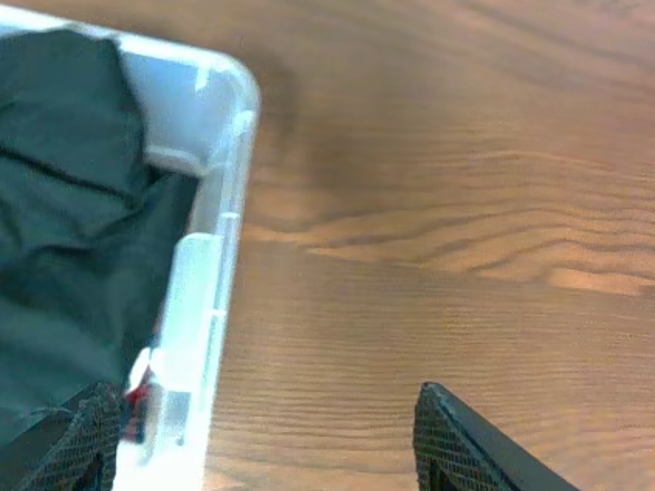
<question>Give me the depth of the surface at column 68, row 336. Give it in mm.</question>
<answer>From the lens, the surface at column 68, row 336 is about 250 mm away.</answer>
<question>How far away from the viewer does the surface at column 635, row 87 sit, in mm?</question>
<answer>Along the camera's viewing axis, the surface at column 635, row 87 is 546 mm out.</answer>
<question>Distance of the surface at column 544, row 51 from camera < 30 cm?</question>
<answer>No</answer>
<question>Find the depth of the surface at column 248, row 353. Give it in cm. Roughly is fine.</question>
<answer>The z-distance from the camera to the surface at column 248, row 353 is 38 cm.</answer>
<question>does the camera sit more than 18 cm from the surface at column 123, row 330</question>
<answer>Yes</answer>
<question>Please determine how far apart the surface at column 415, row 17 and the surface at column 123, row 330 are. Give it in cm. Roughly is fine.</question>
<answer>Going straight from the surface at column 415, row 17 to the surface at column 123, row 330 covers 39 cm.</answer>
